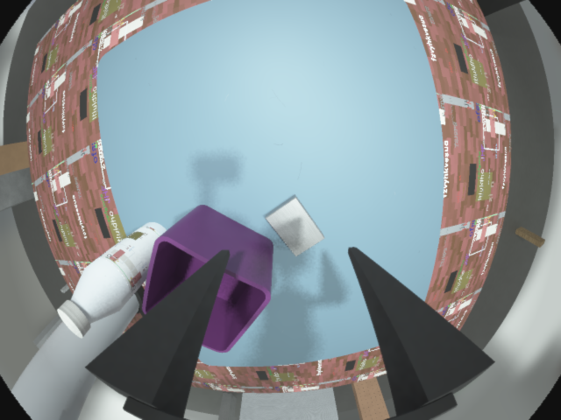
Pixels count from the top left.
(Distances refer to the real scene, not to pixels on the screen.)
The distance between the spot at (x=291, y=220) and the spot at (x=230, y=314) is 14.7 cm.
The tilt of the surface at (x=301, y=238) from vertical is 90°.
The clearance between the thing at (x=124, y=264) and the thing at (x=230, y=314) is 1.0 cm.
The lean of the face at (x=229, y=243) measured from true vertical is 0°.
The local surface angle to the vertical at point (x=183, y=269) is 90°.
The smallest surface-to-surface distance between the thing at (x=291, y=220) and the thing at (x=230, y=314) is 1.4 cm.
